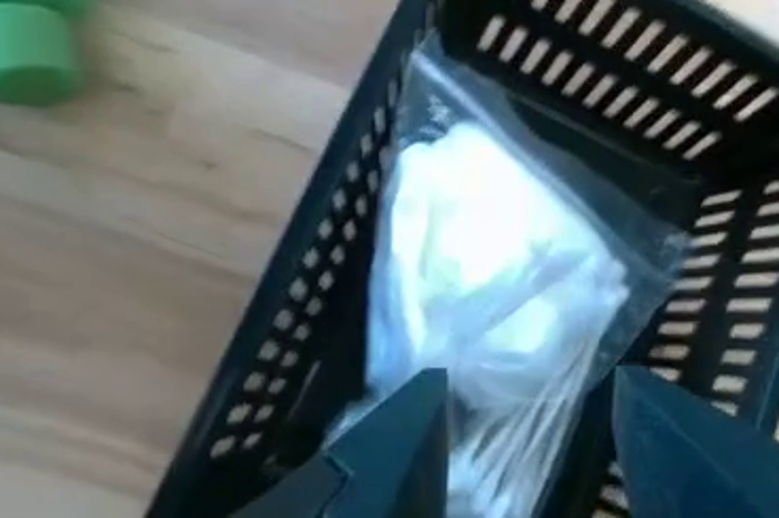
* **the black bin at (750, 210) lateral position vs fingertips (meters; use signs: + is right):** +0.062
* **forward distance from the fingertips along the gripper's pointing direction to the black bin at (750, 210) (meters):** 0.080
